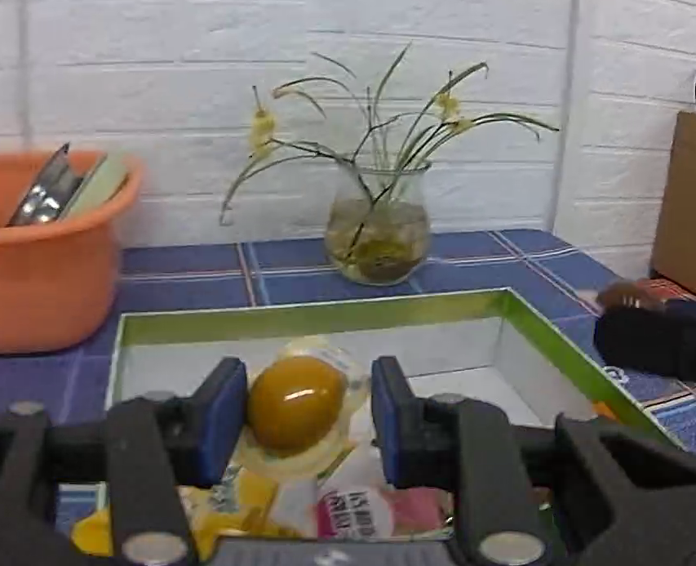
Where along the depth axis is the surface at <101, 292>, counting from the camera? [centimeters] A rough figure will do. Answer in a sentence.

The surface at <101, 292> sits 47 centimeters from the camera.

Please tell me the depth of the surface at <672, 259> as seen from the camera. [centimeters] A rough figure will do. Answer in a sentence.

From where the picture was taken, the surface at <672, 259> is about 84 centimeters away.

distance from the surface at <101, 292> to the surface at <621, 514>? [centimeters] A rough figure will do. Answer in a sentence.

The segment joining the surface at <101, 292> and the surface at <621, 514> has a length of 47 centimeters.

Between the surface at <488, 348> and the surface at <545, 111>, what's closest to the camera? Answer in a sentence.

Of the two, the surface at <488, 348> and the surface at <545, 111>, the one nearest the camera is the surface at <488, 348>.

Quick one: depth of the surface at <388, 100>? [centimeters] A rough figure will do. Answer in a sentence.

Looking through the camera, the surface at <388, 100> is about 68 centimeters away.

